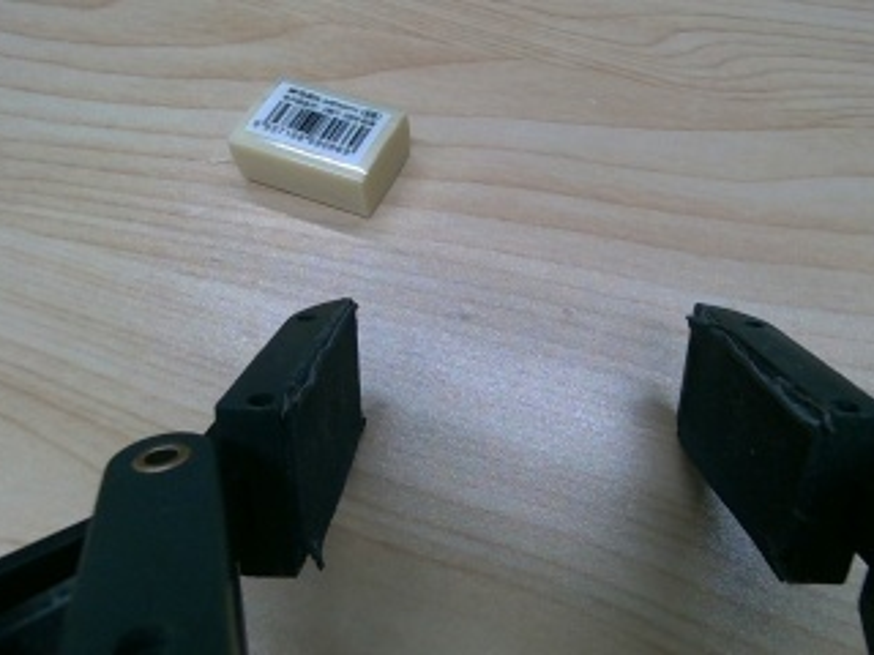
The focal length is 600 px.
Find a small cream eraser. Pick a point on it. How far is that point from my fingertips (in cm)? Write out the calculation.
Where the fingertips would meet: at (518, 361), depth ≈ 11.2 cm
Small cream eraser: at (318, 143), depth ≈ 12.3 cm
Forward = object depth − fingertip depth = 12.3 − 11.2 = 1.1 cm
Right of the fingertips ≈ -4.1 cm
Down from the fingertips ≈ -4.5 cm
Total distance = √(forward² + right² + down²) = √(1.1² + (-4.1)² + (-4.5)²) = 6.2 cm
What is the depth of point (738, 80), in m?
0.152
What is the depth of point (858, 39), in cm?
16.1
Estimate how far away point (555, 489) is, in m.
0.101
